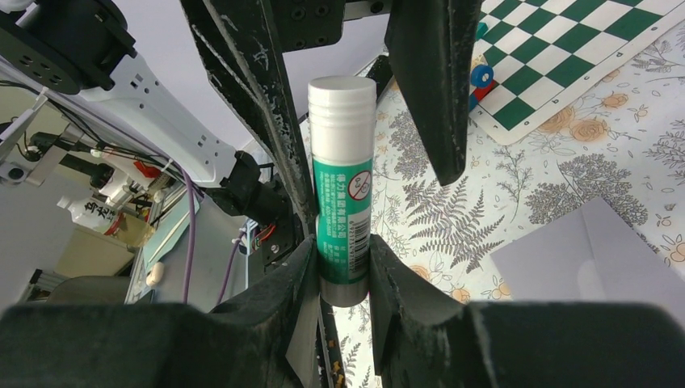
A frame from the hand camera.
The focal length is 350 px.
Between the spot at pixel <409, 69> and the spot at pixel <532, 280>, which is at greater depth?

the spot at pixel <532, 280>

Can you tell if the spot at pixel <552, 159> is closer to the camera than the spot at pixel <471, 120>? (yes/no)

yes

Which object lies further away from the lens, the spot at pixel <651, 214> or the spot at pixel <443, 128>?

the spot at pixel <651, 214>

